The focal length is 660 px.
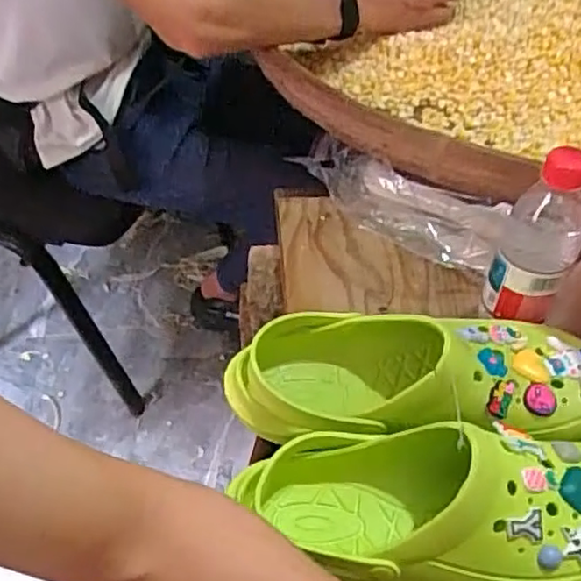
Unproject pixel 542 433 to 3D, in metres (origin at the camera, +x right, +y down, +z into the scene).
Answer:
(0.183, 0.104, 0.469)

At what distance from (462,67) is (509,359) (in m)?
0.493

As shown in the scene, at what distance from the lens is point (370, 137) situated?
0.671 m

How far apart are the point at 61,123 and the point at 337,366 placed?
0.694 m

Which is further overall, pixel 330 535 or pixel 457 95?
pixel 457 95

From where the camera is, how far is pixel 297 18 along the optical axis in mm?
795

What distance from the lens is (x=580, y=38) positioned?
83.5 cm

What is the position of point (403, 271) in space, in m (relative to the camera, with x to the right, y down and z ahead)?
(0.113, -0.019, 0.656)

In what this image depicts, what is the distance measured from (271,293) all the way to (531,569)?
0.375 metres

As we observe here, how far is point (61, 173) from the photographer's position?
1.114 metres

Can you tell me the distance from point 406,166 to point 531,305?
0.188m

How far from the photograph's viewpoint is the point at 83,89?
99.8 centimetres

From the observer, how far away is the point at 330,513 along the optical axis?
0.458 m

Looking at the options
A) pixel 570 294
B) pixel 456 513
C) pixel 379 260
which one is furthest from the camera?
pixel 379 260

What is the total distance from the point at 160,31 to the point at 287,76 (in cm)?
15.2

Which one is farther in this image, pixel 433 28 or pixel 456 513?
pixel 433 28

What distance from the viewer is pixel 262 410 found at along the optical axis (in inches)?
18.94

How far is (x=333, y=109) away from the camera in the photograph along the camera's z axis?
70.2cm

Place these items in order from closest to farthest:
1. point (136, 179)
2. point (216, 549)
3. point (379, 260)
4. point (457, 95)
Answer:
point (216, 549) < point (379, 260) < point (457, 95) < point (136, 179)

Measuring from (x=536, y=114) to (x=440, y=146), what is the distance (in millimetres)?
235

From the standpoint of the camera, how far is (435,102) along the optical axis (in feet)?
2.686

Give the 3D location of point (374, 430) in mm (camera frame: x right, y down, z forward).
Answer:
(60, 100, 463)

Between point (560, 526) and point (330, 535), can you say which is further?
point (330, 535)
